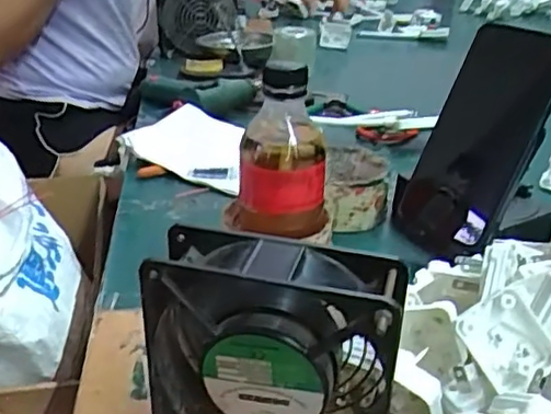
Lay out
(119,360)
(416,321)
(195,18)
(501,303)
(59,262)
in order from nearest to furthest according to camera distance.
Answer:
(501,303) → (416,321) → (119,360) → (59,262) → (195,18)

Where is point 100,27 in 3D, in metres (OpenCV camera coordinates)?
(-0.318, -0.325, 1.200)

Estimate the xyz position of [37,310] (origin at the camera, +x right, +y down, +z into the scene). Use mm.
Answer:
(-200, 87, 545)

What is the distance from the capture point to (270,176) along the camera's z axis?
0.442 m

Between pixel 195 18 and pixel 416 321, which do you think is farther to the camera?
pixel 195 18

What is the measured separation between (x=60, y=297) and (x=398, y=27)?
30.51 inches

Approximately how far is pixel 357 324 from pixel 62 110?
0.976 m

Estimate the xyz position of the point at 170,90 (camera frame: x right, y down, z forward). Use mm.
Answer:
(-130, -144, 820)

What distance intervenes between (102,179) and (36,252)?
226mm

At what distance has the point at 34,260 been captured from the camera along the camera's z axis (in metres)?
0.603

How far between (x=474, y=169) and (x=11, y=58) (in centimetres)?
87.0

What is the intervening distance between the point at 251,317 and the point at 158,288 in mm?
46

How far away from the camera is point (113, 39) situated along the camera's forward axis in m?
1.226

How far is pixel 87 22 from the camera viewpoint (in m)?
1.176

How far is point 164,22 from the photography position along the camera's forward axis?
3.401ft

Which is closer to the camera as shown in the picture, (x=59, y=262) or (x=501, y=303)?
(x=501, y=303)

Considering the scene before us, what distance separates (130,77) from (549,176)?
2.725 ft

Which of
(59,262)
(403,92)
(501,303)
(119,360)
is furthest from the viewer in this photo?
(403,92)

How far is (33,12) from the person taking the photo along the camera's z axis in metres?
1.059

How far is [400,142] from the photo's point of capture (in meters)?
0.750

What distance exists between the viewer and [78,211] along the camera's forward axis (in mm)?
829

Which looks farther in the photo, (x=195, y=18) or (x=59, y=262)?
(x=195, y=18)

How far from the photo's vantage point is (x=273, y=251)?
1.039 feet
